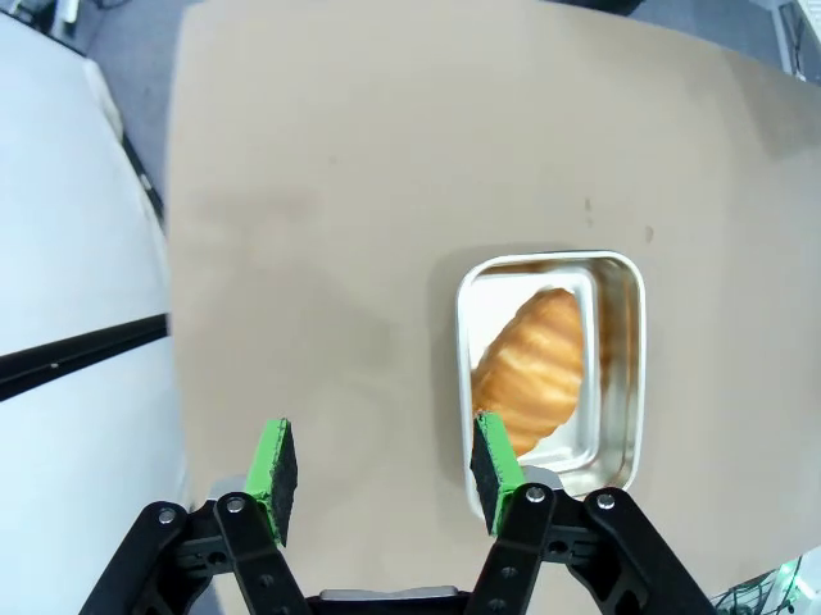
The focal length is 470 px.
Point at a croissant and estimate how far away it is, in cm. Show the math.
Location: (529, 374)
Edge pixels: (501, 331), (575, 405)
Size in pixels = sqrt((575 - 501)^2 + (405 - 331)^2) = 105 px
Physical size: about 7.3 cm
Distance = focal length * physical size / size in pixels = 470 * 7.3 / 105 = 32.7 cm
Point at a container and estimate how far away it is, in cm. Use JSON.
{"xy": [592, 451], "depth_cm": 34.5}
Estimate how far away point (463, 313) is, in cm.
27.9
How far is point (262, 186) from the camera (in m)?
0.316
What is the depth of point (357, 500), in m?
0.353
